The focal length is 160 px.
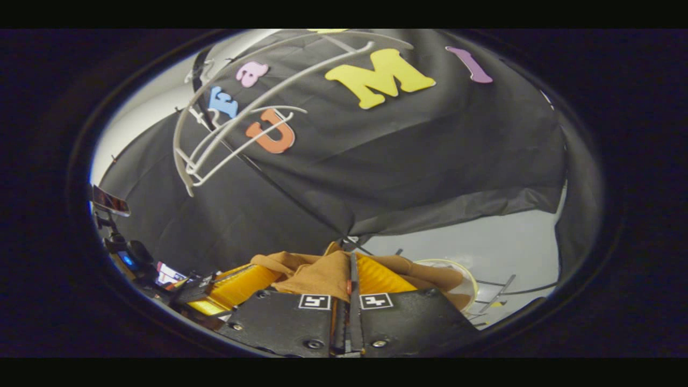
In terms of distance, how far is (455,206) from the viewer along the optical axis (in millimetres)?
859

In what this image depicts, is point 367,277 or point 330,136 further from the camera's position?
point 330,136

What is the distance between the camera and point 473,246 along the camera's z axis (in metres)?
0.64

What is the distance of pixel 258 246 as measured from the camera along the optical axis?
3.701ft

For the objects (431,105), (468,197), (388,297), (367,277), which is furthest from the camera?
(468,197)

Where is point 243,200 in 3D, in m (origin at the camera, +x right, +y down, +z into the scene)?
(-0.643, -0.045, 0.882)

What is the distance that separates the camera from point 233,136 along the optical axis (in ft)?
2.00

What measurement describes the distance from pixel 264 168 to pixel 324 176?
0.34 m

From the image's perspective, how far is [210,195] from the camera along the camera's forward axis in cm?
80.5

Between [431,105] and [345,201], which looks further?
[345,201]

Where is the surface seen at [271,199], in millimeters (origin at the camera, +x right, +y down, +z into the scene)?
(-438, -49, 903)

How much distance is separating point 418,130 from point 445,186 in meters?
0.44

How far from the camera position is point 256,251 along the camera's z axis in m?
1.11

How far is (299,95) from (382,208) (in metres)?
0.90

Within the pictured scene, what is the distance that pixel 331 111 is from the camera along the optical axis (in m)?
0.59

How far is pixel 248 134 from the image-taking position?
2.033ft

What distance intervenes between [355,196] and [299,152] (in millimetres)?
431

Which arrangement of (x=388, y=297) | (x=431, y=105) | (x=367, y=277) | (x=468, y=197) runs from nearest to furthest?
(x=388, y=297), (x=367, y=277), (x=431, y=105), (x=468, y=197)

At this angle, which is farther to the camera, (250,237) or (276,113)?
(250,237)

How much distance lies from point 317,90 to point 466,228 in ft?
3.66

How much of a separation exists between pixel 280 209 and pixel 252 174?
0.31 m

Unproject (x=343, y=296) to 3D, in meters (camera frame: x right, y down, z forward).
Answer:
(0.000, 0.062, 0.084)

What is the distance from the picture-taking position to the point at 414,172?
832 millimetres
